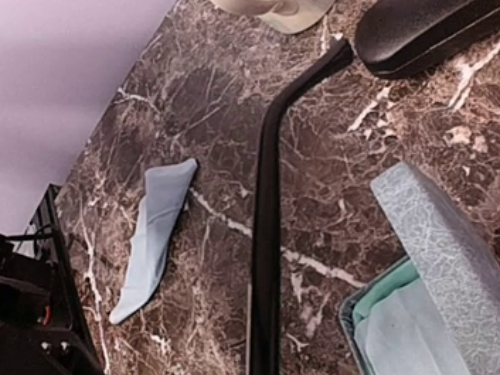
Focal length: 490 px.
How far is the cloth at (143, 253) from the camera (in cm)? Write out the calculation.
Physical size ≈ 14.6 cm
Opposite edges: (122, 321), (172, 166)
Apparent size = √((172 − 122)² + (321 − 166)²) = 163 px
Distance = focal length × physical size / apparent size = 490 × 14.6 / 163 = 43.9 cm
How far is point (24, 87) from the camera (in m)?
0.627
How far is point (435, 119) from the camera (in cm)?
26.4
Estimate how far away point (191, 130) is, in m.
0.451
